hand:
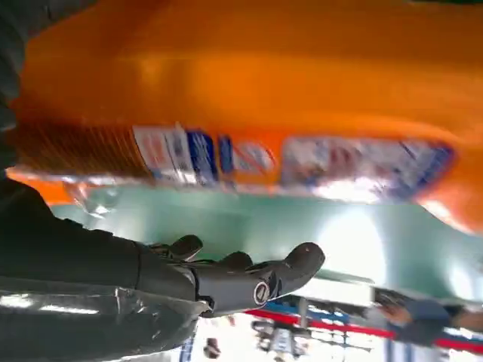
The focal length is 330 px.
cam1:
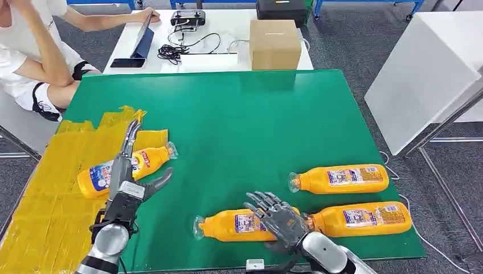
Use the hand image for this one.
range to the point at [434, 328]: 0.8 m
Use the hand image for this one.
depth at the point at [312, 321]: 2.2 m
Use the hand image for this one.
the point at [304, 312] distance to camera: 2.2 m
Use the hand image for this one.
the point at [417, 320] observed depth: 0.9 m
